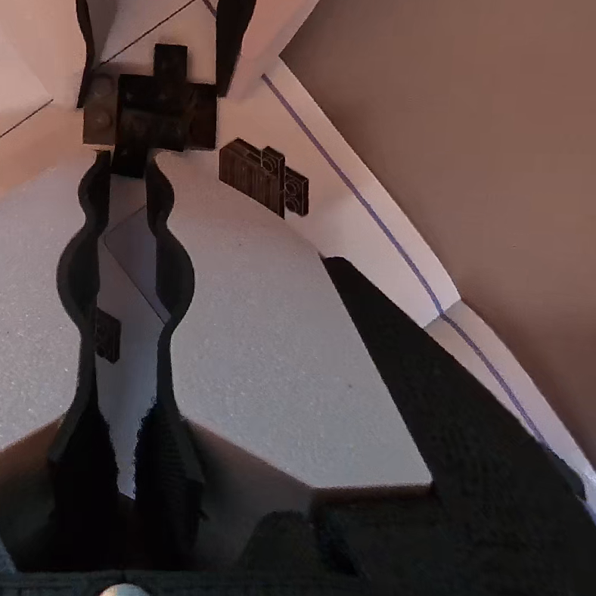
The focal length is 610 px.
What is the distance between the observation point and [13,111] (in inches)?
5.14

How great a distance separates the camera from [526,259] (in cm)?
18.0

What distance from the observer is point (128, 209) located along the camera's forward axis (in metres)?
0.142

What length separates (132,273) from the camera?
14.3cm

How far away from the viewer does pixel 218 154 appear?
0.149 m
